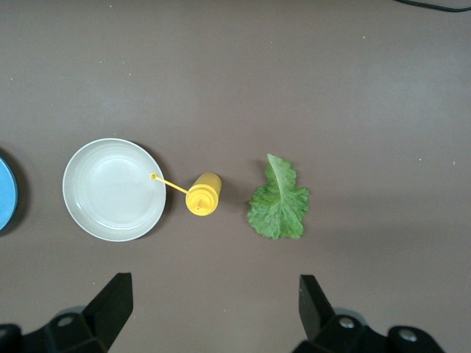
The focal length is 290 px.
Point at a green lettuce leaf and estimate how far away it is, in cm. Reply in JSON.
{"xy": [280, 204], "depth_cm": 53.1}
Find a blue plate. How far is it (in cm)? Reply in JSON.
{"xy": [9, 191], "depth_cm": 55.0}
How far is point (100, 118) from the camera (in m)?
0.541
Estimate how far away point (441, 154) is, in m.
0.532
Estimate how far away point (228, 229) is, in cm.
56.4
